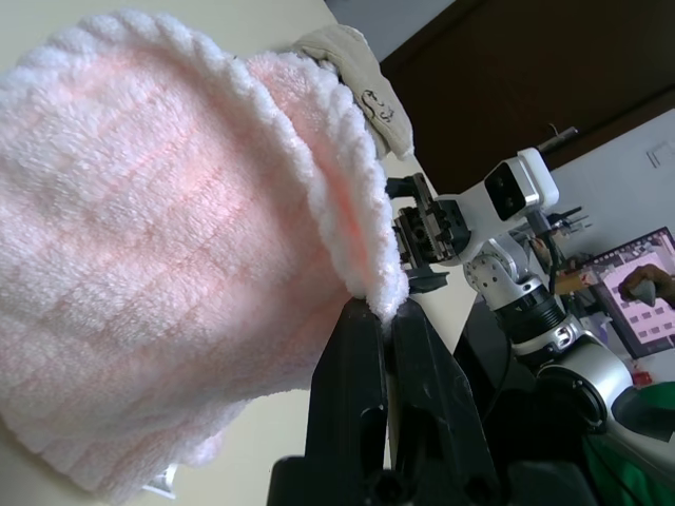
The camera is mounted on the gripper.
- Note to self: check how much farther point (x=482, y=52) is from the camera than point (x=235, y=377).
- about 67.5 inches
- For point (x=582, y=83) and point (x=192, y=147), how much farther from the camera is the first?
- about 62.9 inches
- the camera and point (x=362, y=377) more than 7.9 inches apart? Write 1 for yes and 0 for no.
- 0
